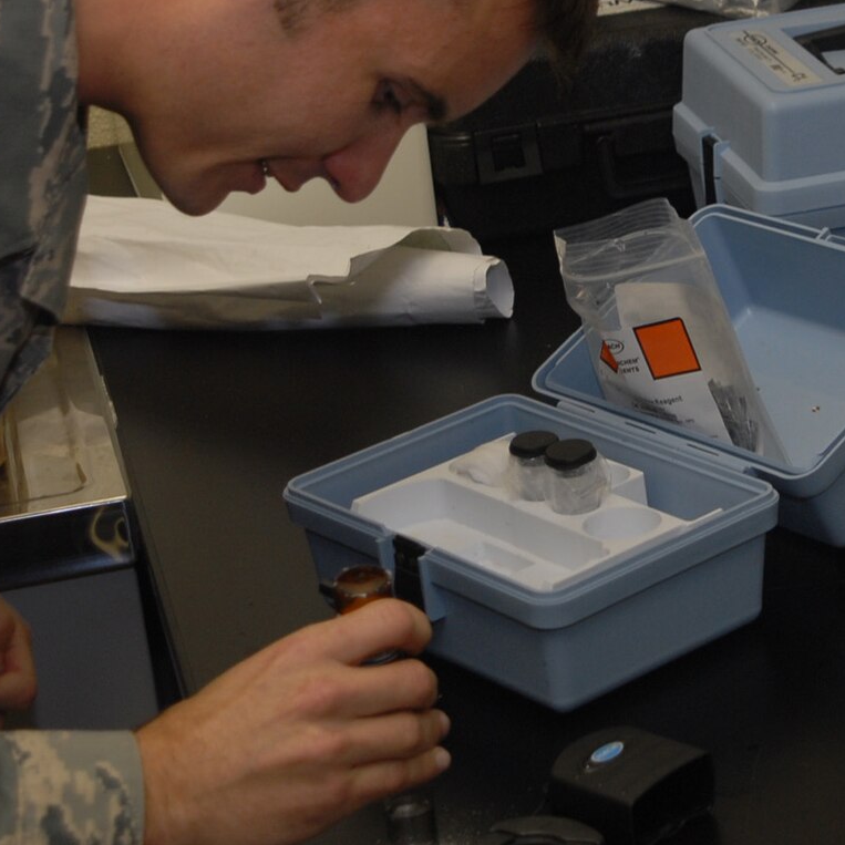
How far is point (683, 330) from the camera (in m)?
1.45
